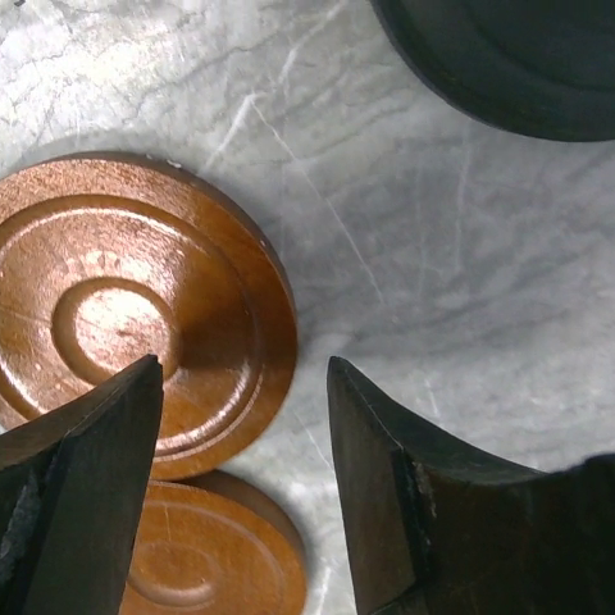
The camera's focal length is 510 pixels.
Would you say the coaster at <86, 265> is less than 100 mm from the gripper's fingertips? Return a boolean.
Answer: True
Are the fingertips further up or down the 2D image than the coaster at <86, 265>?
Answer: Down
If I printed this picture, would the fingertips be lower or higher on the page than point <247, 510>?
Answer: Higher
